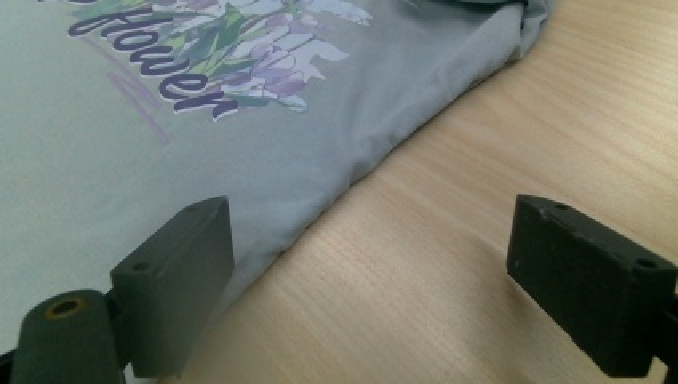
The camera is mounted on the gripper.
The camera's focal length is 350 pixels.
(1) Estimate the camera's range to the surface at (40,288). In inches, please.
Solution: 4.2 inches
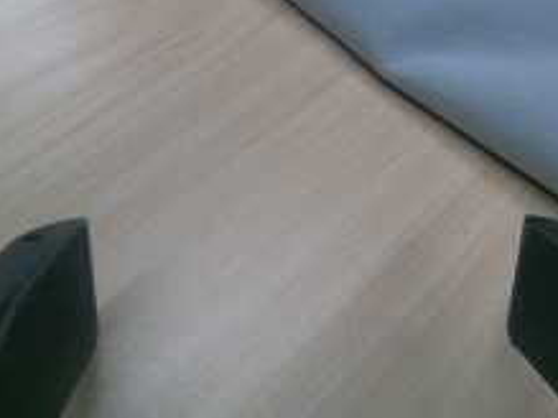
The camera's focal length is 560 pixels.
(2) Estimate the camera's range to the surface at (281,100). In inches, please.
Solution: 5.8 inches
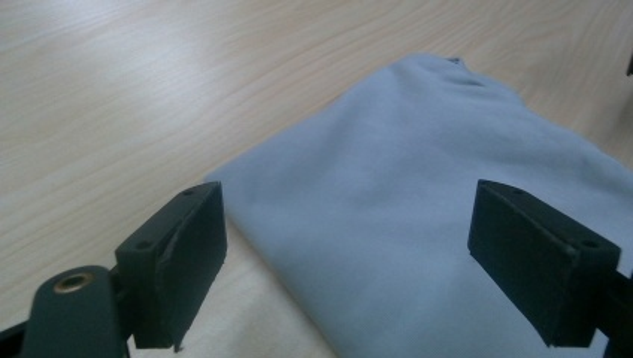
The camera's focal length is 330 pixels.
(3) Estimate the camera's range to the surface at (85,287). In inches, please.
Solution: 2.4 inches
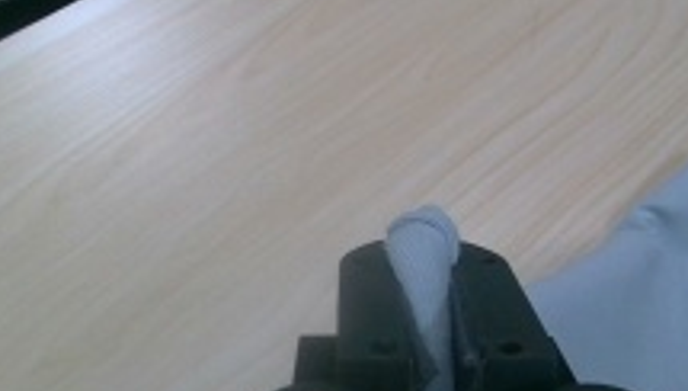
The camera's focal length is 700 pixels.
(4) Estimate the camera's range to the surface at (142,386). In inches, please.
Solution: 10.5 inches
